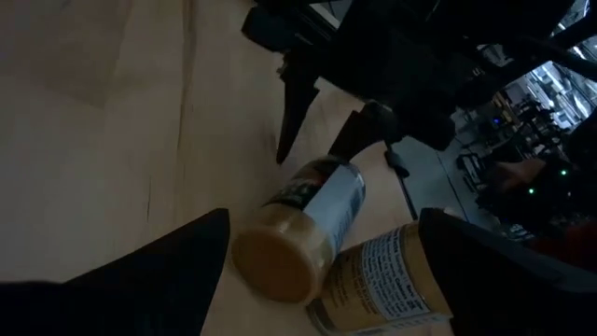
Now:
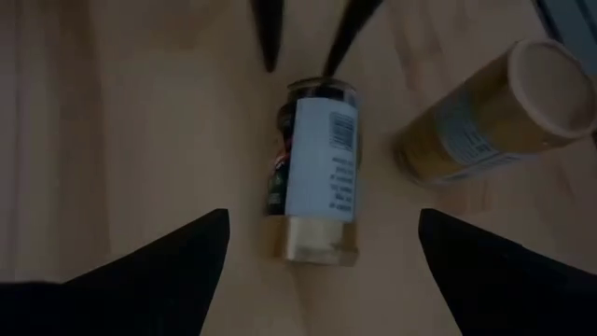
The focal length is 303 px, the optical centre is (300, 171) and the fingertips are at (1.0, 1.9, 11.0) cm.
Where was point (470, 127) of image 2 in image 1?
[405, 279]
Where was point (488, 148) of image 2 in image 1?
[420, 306]
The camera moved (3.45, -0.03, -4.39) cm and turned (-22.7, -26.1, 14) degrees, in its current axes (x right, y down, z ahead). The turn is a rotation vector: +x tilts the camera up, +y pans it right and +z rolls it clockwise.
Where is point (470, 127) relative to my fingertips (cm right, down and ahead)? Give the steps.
Same point in image 1: (405, 279)
Lens distortion: small
Corrected for the turn = (405, 279) rotated by (22.7, 26.1, -14) degrees = (610, 111)
Shift in x = 610 − 470 = 140 px
Pixels from centre = 610 − 300 = 310 px
Depth = (focal length × move right − pixels from centre × move ahead) ÷ shift = (303 × 3.45 − 310 × (-4.39)) ÷ 140 = (1045.35 − (-1360.9)) ÷ 140 = 2406.25 ÷ 140 = 17.2 cm
Right of the camera = (x − centre x) × depth ÷ focal length = (470 − 300) × 17.2 ÷ 303 = 9.7 cm
Down from the camera = (y − centre y) × depth ÷ focal length = (127 − 171) × 17.2 ÷ 303 = -2.5 cm
From the fingertips = (right, down, depth) − fingertips = (9.7, -2.5, 17.2) − (1.0, 1.9, 11.0) = (8.7, -4.4, 6.2) cm
Would the fingertips close on that exact spot? no
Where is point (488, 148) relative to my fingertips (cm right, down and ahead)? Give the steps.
Same point in image 1: (420, 306)
Lens distortion: small
Corrected for the turn = (420, 306) rotated by (22.7, 26.1, -14) degrees = (636, 140)
Shift in x = 636 − 488 = 148 px
Pixels from centre = 636 − 300 = 336 px
Depth = (focal length × move right − pixels from centre × move ahead) ÷ shift = (303 × 3.45 − 336 × (-4.39)) ÷ 148 = (1045.35 − (-1475.04)) ÷ 148 = 2520.39 ÷ 148 = 17.0 cm
Right of the camera = (x − centre x) × depth ÷ focal length = (488 − 300) × 17.0 ÷ 303 = 10.5 cm
Down from the camera = (y − centre y) × depth ÷ focal length = (148 − 171) × 17.0 ÷ 303 = -1.3 cm
From the fingertips = (right, down, depth) − fingertips = (10.5, -1.3, 17.0) − (1.0, 1.9, 11.0) = (9.5, -3.2, 6.0) cm
Would the fingertips close on that exact spot? no
